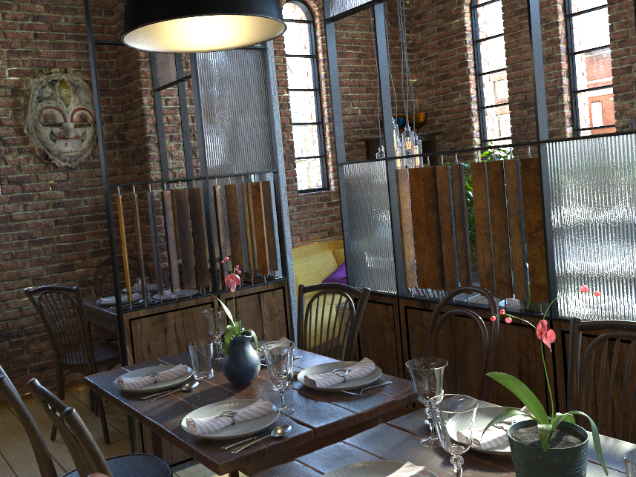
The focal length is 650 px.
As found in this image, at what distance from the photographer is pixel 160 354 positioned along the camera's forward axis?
3150 mm

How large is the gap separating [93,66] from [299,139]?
10.4 ft

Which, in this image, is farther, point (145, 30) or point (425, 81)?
point (425, 81)

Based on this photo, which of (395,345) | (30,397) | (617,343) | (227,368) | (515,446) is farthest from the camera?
(30,397)

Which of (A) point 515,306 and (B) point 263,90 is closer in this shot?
(A) point 515,306

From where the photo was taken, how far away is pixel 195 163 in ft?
15.7

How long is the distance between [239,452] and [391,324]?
4.61 feet

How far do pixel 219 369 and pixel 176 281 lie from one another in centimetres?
96

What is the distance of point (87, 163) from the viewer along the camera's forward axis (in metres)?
4.64

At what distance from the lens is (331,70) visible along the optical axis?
9.89 ft

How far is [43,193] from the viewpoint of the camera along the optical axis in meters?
4.46

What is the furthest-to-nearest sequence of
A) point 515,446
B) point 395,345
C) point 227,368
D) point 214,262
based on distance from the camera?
1. point 214,262
2. point 395,345
3. point 227,368
4. point 515,446

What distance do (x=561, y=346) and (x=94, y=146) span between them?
11.7ft

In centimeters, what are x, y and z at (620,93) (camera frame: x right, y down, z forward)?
(227, -110, 505)

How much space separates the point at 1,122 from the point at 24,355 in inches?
63.5

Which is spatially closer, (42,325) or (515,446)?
(515,446)

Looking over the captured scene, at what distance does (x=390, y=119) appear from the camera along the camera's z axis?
2.80 m

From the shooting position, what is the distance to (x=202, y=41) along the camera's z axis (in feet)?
7.54

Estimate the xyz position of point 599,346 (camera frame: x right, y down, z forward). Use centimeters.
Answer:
(89, 34, 217)

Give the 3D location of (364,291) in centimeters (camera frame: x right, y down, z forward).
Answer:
(18, 21, 268)

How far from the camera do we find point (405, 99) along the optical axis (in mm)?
6573

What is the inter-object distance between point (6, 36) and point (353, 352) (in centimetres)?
333

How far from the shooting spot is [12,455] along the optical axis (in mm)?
3559
